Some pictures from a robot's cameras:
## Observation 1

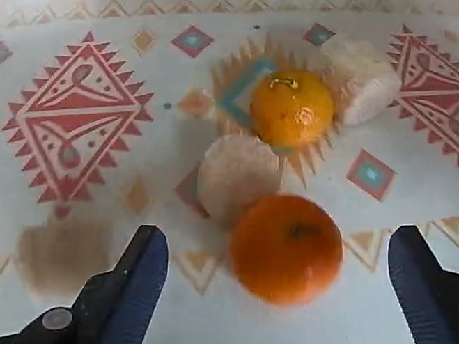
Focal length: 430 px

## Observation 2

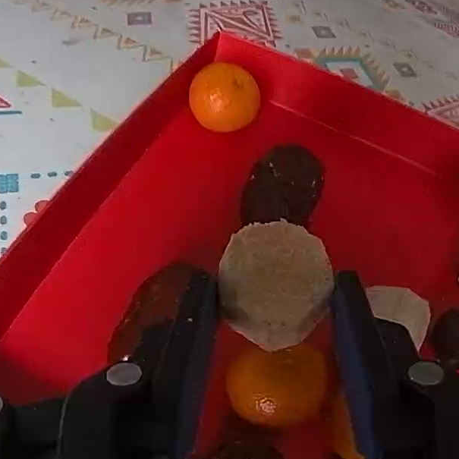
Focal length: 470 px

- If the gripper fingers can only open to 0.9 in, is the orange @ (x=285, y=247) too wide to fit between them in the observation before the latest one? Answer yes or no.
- yes
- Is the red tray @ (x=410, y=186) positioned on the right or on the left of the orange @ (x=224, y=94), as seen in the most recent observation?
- right
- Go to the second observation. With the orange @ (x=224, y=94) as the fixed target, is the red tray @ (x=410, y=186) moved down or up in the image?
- up
